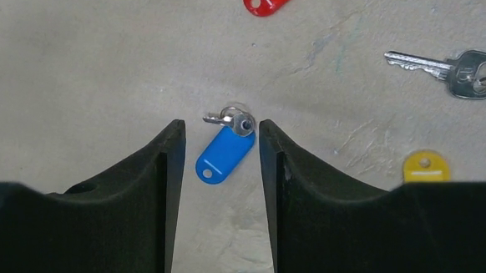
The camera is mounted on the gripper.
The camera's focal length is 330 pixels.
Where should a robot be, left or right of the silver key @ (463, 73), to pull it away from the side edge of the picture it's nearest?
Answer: Left.
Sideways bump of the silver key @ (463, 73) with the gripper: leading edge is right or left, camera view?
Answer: Right.
